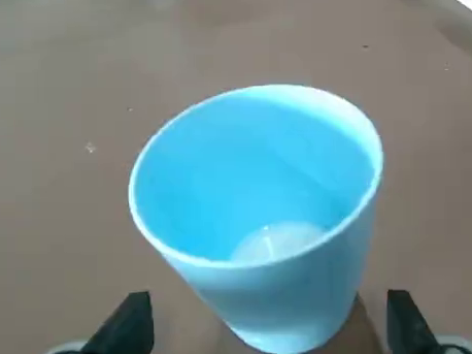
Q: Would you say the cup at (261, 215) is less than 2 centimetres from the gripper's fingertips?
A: No
